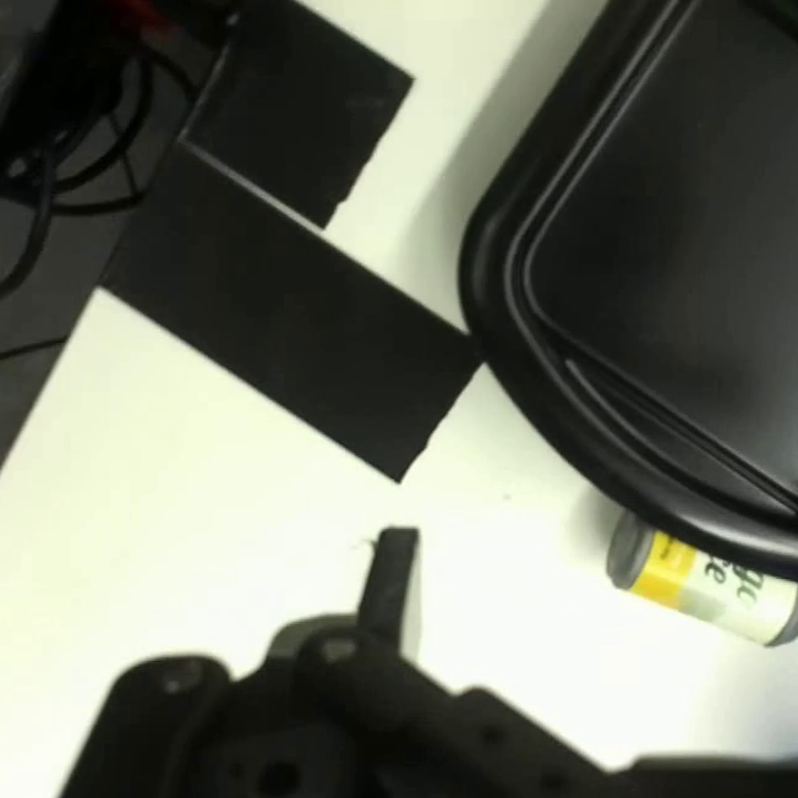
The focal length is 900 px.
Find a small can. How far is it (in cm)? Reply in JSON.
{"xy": [686, 579], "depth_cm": 24.6}
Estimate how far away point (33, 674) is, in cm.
29.8
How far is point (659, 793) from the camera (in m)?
0.086
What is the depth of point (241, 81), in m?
0.248
